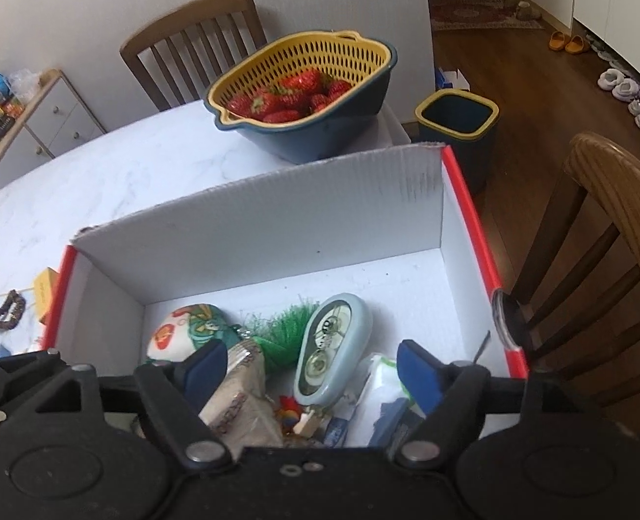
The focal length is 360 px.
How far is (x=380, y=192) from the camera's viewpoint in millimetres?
225

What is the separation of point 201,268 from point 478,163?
1.030 meters

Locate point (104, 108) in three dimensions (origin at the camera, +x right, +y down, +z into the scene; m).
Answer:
(-0.841, -0.593, 1.157)

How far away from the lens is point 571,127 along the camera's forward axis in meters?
1.259

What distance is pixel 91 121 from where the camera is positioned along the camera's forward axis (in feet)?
3.817

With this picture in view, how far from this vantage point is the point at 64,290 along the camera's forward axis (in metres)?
0.221

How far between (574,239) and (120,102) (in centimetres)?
168.3

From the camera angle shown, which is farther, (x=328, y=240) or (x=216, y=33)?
(x=216, y=33)

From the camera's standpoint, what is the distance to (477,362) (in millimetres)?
195

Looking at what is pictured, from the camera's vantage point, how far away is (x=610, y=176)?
272 millimetres

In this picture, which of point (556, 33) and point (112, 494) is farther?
point (556, 33)

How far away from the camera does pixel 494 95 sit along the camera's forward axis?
1.441m

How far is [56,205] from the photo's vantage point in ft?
1.584

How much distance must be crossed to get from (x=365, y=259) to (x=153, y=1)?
1142 mm

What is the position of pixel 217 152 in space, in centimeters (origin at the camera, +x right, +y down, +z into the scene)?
(-12.6, -13.2, 42.2)

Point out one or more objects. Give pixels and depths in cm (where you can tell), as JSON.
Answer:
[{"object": "box", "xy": [273, 231], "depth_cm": 25.2}, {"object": "bracelet", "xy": [8, 312]}, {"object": "strawberry colander", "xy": [302, 89], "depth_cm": 36.2}, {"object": "dispenser", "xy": [332, 349], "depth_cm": 23.2}, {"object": "wrapper", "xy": [386, 378], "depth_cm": 19.5}, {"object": "desk", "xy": [126, 162], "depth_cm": 47.6}]

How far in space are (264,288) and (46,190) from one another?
1.748ft

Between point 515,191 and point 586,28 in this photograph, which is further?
point 586,28
